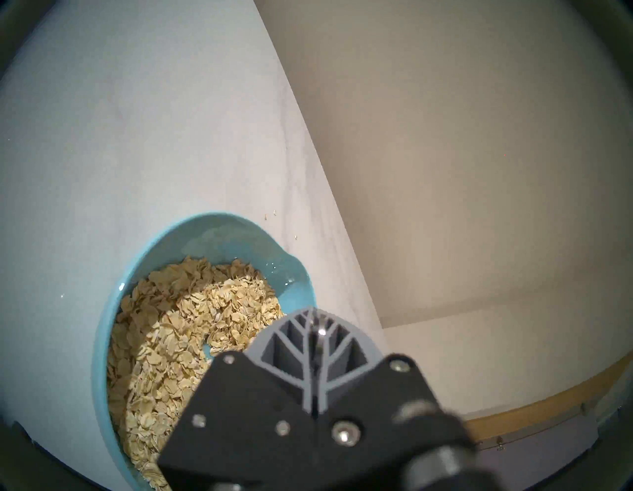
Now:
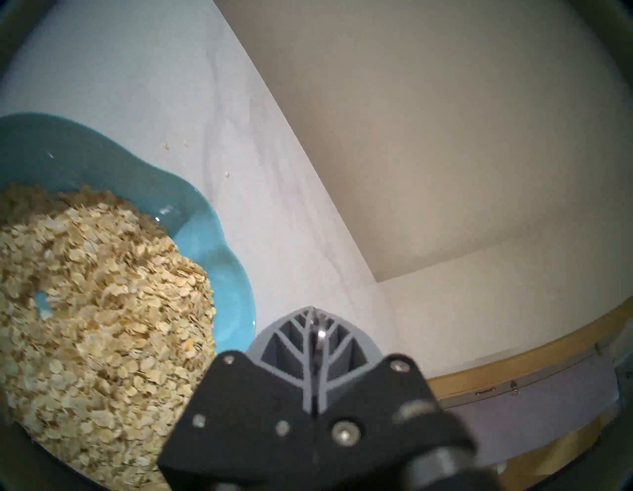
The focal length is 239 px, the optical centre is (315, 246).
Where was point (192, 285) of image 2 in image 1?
hidden
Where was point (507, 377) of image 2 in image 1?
[496, 432]
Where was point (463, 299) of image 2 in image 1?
[461, 354]
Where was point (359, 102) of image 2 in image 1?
[388, 167]
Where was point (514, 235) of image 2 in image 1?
[513, 297]
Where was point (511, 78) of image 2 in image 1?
[527, 158]
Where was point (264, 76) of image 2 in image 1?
[309, 133]
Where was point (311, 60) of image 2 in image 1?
[353, 126]
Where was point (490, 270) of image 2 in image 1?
[488, 329]
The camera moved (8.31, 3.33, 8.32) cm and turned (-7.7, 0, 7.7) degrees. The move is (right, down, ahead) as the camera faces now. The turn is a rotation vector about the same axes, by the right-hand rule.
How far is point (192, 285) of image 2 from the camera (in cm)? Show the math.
In image 1: hidden, so can't triangulate
Depth ≈ 18.6 cm
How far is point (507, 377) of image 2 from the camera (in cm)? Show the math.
In image 1: (496, 432)
Lens distortion: too large to triangulate
Depth ≈ 100.1 cm
